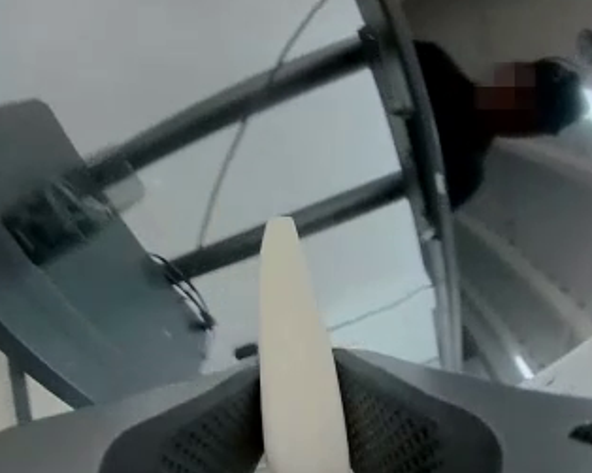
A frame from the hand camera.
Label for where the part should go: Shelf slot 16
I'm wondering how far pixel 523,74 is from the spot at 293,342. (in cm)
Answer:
Roughly 29.4 centimeters
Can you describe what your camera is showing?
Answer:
A pale tapered piece points up from the bottom between dark textured pads, with dark bars and a grey box-like part against a pale surface behind it, and a person in dark clothing at the upper right.
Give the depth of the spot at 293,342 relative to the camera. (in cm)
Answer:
Roughly 9.4 centimeters
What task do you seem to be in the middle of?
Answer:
I seem to be holding or moving a pale tapered piece, but the purpose isn't clear from this view.
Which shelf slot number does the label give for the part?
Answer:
The label says the part goes in shelf slot 16.
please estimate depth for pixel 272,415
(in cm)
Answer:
Roughly 7.9 centimeters
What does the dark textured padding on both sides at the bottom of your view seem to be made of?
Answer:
It looks like black rubber or a similar soft plastic.
